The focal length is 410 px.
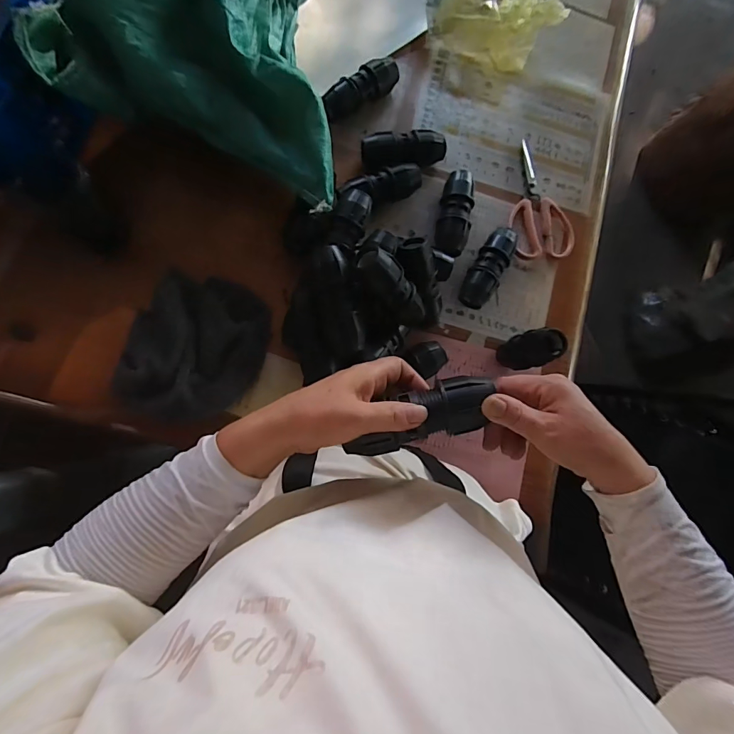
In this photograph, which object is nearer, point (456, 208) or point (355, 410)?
point (355, 410)

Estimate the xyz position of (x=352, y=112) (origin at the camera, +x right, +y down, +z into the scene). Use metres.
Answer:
(-0.020, -0.353, 0.569)

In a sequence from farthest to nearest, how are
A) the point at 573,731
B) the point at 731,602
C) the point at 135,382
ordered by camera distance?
the point at 135,382 > the point at 731,602 > the point at 573,731

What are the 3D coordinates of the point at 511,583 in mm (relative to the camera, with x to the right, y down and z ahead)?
(92, 138, 261)

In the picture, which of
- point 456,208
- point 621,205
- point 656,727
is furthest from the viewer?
point 621,205

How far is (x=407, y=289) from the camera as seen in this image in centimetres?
47.1

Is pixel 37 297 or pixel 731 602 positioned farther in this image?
pixel 37 297

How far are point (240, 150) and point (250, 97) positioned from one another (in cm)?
5.7

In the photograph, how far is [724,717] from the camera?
0.800 feet

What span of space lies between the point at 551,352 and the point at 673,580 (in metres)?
0.258

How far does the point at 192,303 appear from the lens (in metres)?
0.503

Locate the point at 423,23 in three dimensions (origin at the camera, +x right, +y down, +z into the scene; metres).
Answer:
(0.085, -0.516, 0.616)

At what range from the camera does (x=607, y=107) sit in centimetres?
66.2

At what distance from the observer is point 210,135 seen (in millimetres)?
489

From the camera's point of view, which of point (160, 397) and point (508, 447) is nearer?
point (508, 447)

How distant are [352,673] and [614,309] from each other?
1.723 meters

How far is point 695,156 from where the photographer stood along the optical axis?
1.366 m

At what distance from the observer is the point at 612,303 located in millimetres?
1582

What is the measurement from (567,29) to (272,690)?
34.97 inches

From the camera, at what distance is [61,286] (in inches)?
20.55

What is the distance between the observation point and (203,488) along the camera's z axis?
11.62 inches

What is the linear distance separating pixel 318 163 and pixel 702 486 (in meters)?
1.327

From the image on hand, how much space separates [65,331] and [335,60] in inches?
20.89
